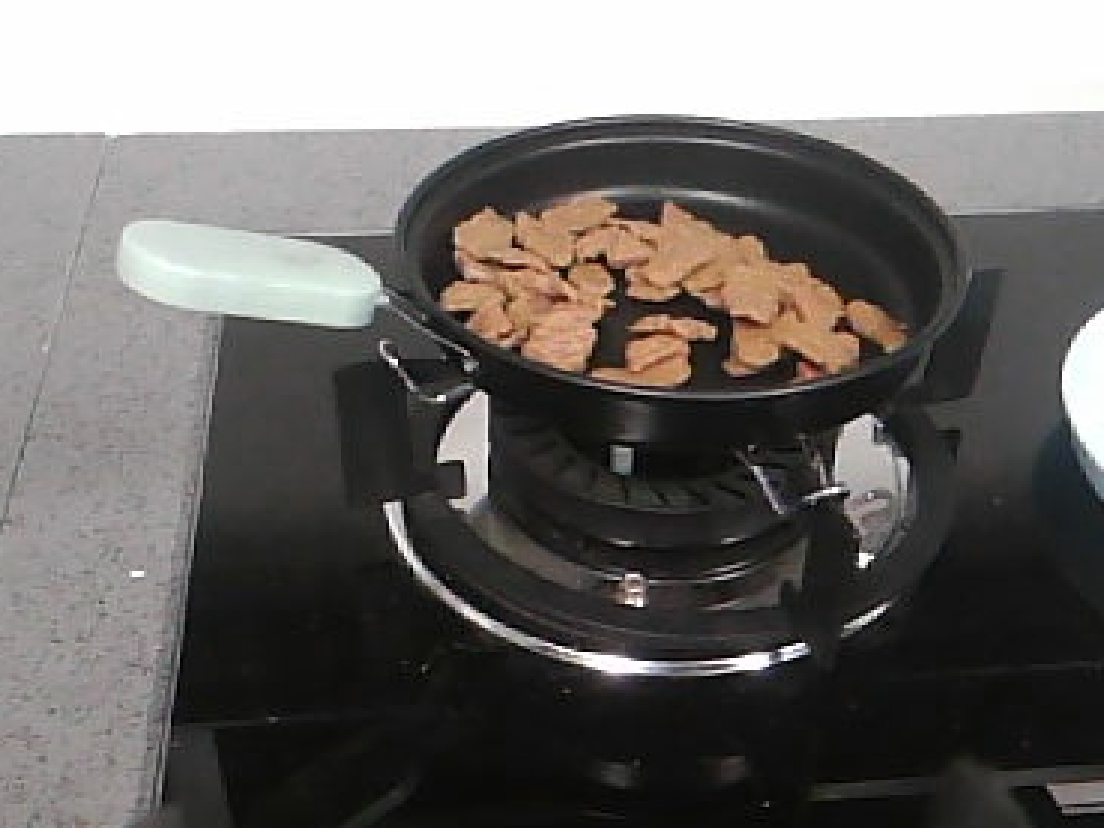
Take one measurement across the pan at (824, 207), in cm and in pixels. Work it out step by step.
Real span ≈ 22.3 cm
Edge pixels: (127, 282), (964, 282)
Span in the image = 964 - 127 = 837 px
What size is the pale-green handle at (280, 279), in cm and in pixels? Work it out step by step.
Real span ≈ 6.3 cm
Edge pixels: (116, 255), (380, 295)
Span in the image = √((380 - 116)² + (295 - 255)²) = 267 px
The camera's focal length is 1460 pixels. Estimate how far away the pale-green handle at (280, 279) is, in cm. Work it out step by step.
Depth = focal length × real span / span in the image = 1460 × 6.3 / 267 = 34.4 cm
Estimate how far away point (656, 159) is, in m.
0.48
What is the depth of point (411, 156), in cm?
64.4
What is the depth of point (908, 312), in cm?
42.8
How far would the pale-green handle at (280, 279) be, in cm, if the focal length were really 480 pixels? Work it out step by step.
Depth = focal length × real span / span in the image = 480 × 6.3 / 267 = 11.3 cm
